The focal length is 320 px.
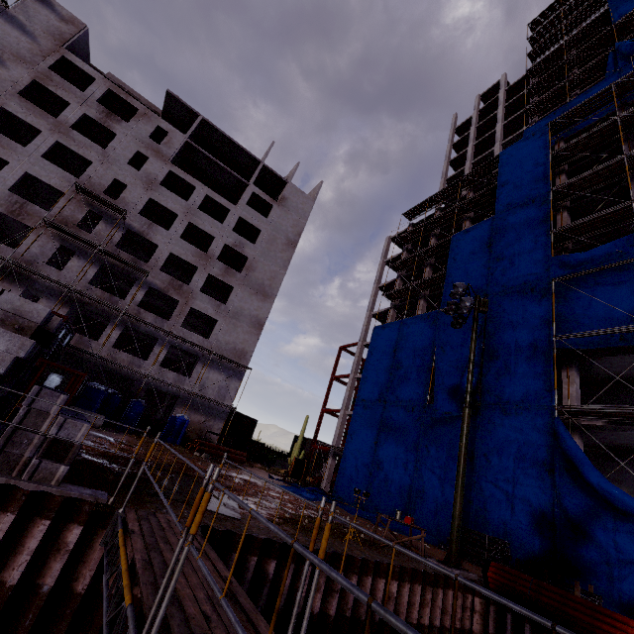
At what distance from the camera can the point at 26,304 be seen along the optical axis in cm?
674

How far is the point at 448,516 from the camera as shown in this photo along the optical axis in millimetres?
17938

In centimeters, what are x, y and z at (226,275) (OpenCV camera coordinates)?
(-951, -431, 3325)

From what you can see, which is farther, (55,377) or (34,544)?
(55,377)

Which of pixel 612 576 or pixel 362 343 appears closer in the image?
pixel 612 576

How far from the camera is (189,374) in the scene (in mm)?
32719

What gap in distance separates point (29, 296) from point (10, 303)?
1213 inches

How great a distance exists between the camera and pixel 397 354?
27.7 metres

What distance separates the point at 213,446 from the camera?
25578 mm

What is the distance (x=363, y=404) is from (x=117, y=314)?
2269cm

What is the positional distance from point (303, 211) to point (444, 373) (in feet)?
90.7

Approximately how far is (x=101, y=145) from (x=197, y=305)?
19892 millimetres

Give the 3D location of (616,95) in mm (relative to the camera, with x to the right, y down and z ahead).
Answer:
(22230, -16424, 23516)

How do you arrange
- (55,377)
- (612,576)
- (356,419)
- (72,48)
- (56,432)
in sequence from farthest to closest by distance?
(72,48), (356,419), (55,377), (612,576), (56,432)

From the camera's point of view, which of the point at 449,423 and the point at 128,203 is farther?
the point at 128,203

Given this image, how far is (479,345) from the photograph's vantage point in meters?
21.1

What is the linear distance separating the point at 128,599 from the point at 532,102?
173 ft

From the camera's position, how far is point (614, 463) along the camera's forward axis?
17.9 meters

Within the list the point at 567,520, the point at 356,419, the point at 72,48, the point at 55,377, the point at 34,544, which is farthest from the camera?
the point at 72,48

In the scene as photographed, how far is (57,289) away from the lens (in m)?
25.3

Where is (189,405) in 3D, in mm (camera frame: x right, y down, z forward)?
(-11539, 8037, 28734)

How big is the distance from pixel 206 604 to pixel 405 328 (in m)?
26.7

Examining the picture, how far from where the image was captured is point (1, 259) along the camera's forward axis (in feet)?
76.4
